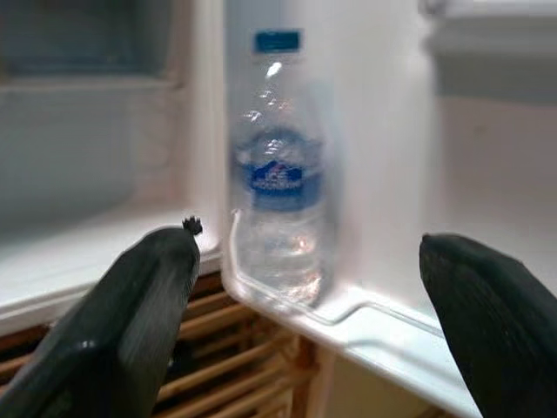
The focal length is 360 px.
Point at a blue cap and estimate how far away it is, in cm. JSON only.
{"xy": [267, 41], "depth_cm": 21.3}
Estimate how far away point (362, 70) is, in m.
0.257
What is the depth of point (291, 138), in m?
0.252
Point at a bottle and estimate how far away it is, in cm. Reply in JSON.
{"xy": [279, 154], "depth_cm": 25.1}
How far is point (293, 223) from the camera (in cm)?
27.1
